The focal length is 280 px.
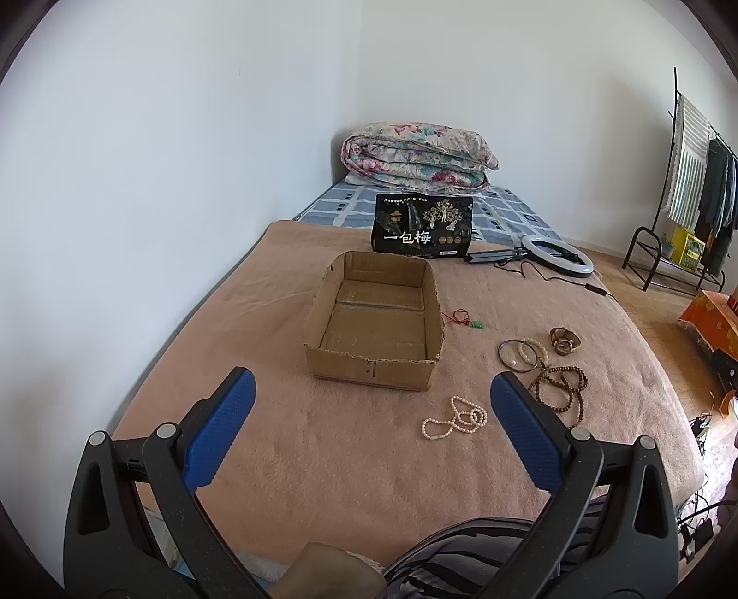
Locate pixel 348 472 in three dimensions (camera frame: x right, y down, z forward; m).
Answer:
(-0.023, 0.194, 0.257)

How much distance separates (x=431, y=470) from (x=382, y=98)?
1800mm

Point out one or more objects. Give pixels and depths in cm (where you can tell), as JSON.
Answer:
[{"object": "brown bead strand", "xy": [561, 390]}, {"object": "black packet", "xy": [422, 226], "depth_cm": 63.3}, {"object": "folded quilt", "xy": [418, 155], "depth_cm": 120.8}, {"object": "watch", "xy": [564, 341], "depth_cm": 40.1}, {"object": "white bead necklace", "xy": [458, 419]}]

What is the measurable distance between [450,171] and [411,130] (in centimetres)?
27.3

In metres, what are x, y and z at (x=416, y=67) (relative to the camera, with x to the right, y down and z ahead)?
(0.280, -1.333, 1.292)

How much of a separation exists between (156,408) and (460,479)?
0.392 meters

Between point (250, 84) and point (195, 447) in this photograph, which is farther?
point (250, 84)

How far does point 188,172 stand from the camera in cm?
38.8

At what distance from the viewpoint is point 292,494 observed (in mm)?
229

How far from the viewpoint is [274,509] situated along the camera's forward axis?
210 mm

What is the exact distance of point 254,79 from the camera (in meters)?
0.486

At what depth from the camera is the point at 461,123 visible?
1.462 m

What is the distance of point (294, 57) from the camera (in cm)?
62.1

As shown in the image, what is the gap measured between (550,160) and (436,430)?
1.916m

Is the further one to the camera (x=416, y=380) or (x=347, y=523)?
(x=416, y=380)

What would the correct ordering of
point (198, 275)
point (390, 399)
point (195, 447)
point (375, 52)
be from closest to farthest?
point (195, 447)
point (390, 399)
point (198, 275)
point (375, 52)

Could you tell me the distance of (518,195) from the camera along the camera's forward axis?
5.417 ft

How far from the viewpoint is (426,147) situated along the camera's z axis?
3.810 ft
